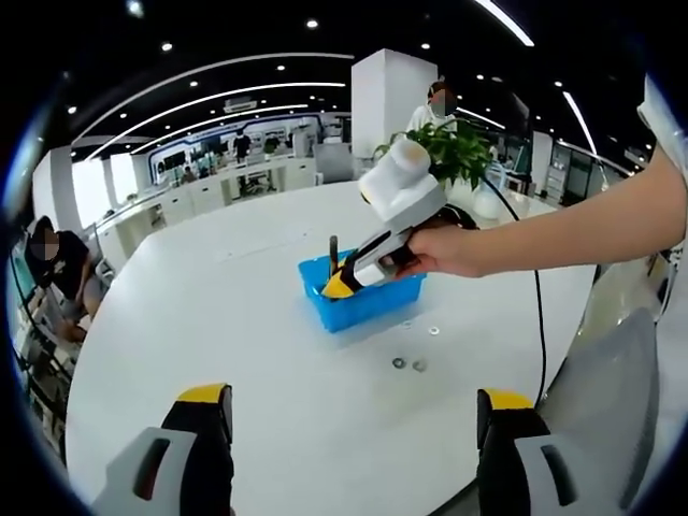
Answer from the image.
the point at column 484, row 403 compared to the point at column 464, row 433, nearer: point at column 484, row 403
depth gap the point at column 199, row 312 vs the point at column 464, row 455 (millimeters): 177
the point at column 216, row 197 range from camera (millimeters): 2069
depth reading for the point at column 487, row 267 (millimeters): 200
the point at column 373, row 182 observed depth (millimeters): 201
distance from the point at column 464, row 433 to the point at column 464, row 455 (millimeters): 26
